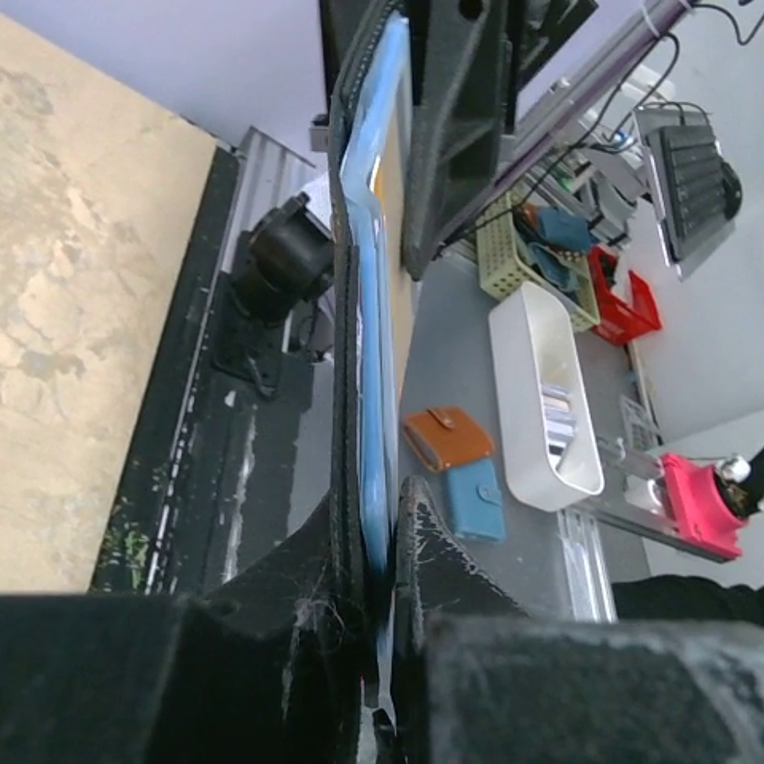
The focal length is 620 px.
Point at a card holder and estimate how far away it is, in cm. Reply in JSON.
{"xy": [448, 438], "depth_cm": 72.7}
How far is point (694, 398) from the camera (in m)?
2.936
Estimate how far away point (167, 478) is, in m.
0.526
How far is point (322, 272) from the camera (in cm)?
58.0
